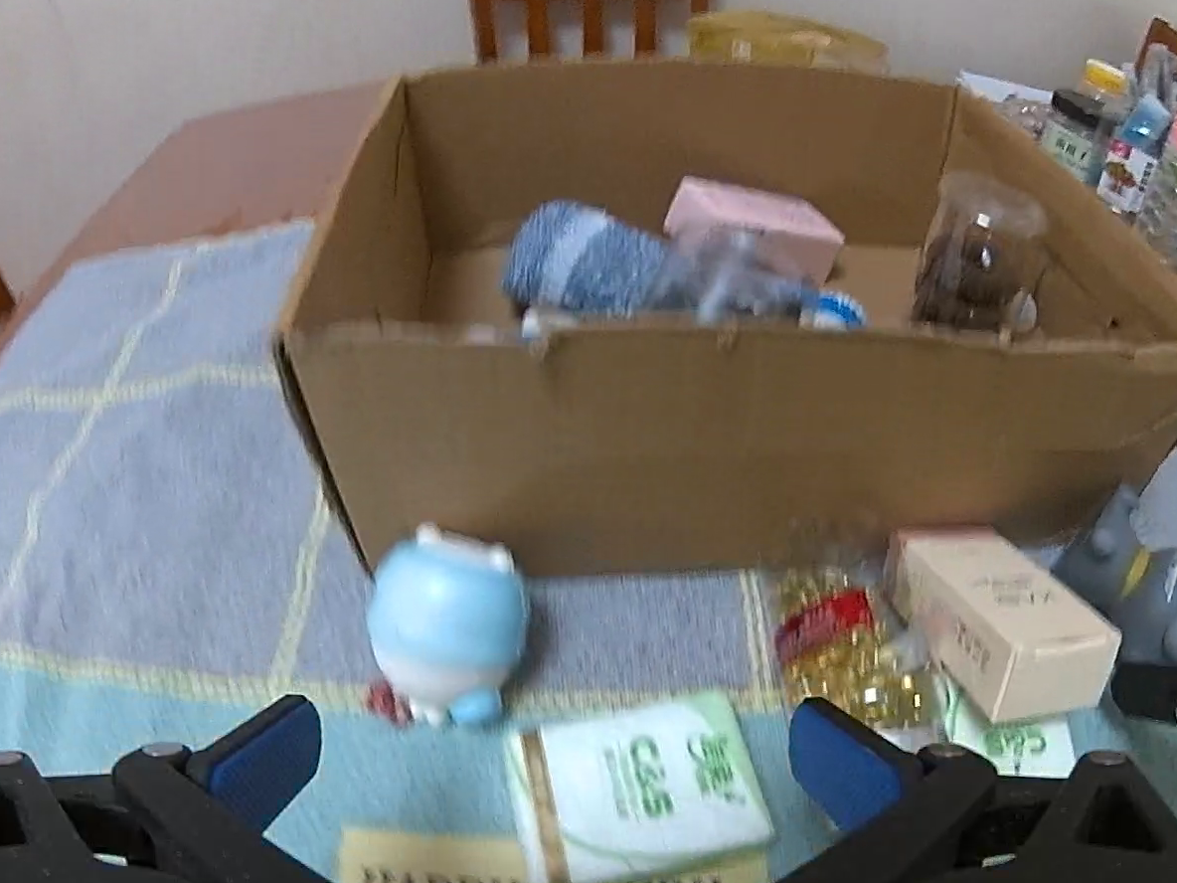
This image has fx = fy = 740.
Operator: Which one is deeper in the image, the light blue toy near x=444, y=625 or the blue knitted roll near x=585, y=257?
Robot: I'd go with the blue knitted roll.
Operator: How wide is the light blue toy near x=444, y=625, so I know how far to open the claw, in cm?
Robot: Close to 5 cm.
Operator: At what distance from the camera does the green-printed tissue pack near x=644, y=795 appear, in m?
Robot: Around 0.18 m.
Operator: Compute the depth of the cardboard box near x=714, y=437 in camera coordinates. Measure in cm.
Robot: Looks like 18 cm.
